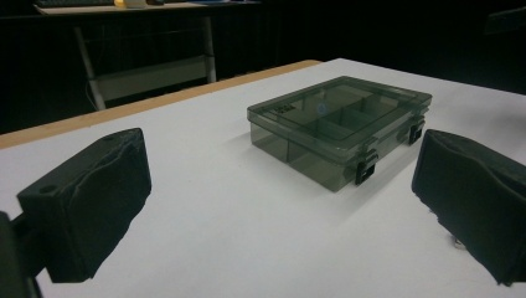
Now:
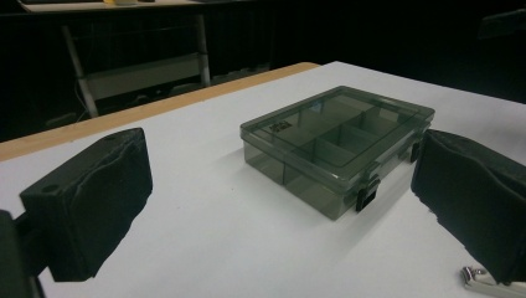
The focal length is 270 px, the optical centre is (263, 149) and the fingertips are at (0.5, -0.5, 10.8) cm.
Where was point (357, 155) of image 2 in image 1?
[357, 131]
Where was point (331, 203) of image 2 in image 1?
[333, 177]
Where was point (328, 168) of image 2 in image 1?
[329, 141]
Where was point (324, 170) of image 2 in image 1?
[325, 143]
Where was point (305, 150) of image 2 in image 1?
[309, 128]
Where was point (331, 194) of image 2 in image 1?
[333, 168]
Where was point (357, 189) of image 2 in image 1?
[357, 162]
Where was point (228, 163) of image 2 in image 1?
[235, 144]
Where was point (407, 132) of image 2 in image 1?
[404, 113]
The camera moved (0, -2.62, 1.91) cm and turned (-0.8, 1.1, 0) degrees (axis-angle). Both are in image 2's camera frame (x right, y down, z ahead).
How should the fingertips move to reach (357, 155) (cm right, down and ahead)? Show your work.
Same point in image 1: (357, 131)
Lens distortion: small
Corrected for the turn = (357, 131) rotated by (0.8, -1.1, 0) degrees = (351, 127)
Shift in y = 127 − 155 = -28 px
Pixels from centre = 127 − 149 = -22 px
Depth = (focal length × move down − pixels from centre × move ahead) ÷ shift = (270 × (-2.62) − (-22) × 1.91) ÷ (-28) = (-707.4 − (-42.02)) ÷ (-28) = -665.38 ÷ (-28) = 23.8 cm
Right of the camera = (x − centre x) × depth ÷ focal length = (357 − 263) × 23.8 ÷ 270 = 8.3 cm
Down from the camera = (y − centre y) × depth ÷ focal length = (155 − 149) × 23.8 ÷ 270 = 0.5 cm
From the fingertips = (right, down, depth) − fingertips = (8.3, 0.5, 23.8) − (0.5, -0.5, 10.8) = (7.8, 1.0, 13.0) cm
If I closed now, would that point be between the fingertips? no
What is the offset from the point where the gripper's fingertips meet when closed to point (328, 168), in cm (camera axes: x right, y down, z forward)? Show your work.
Same point in image 1: (329, 141)
Lens distortion: small
Corrected for the turn = (329, 141) rotated by (0.8, -1.1, 0) degrees = (324, 137)
Shift in y = 137 − 168 = -31 px
Pixels from centre = 137 − 149 = -12 px
Depth = (focal length × move down − pixels from centre × move ahead) ÷ shift = (270 × (-2.62) − (-12) × 1.91) ÷ (-31) = (-707.4 − (-22.92)) ÷ (-31) = -684.48 ÷ (-31) = 22.1 cm
Right of the camera = (x − centre x) × depth ÷ focal length = (328 − 263) × 22.1 ÷ 270 = 5.3 cm
Down from the camera = (y − centre y) × depth ÷ focal length = (168 − 149) × 22.1 ÷ 270 = 1.6 cm
From the fingertips = (right, down, depth) − fingertips = (5.3, 1.6, 22.1) − (0.5, -0.5, 10.8) = (4.8, 2.1, 11.3) cm
If I closed now, would that point be between the fingertips? no
